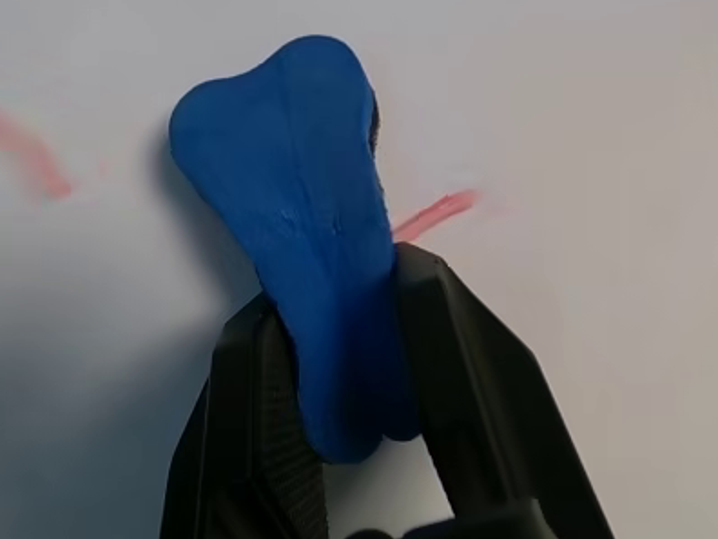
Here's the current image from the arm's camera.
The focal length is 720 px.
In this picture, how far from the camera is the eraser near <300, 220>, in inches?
5.0 inches.
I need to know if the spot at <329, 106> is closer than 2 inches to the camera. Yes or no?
No.
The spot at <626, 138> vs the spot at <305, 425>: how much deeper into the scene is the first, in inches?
1.2 inches.
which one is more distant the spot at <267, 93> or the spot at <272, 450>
The spot at <267, 93>.
